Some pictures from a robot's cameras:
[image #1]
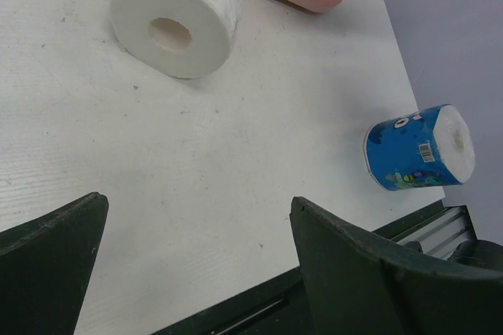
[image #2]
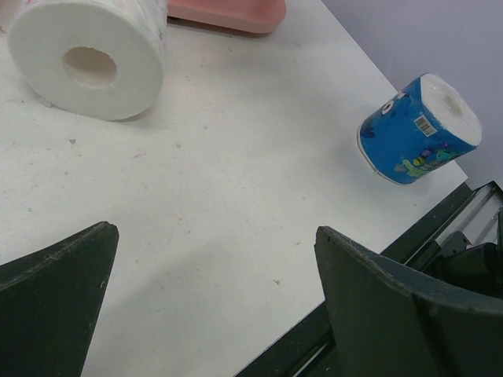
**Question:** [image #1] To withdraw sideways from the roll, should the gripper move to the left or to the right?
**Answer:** Right.

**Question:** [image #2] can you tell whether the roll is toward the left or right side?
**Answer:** Left.

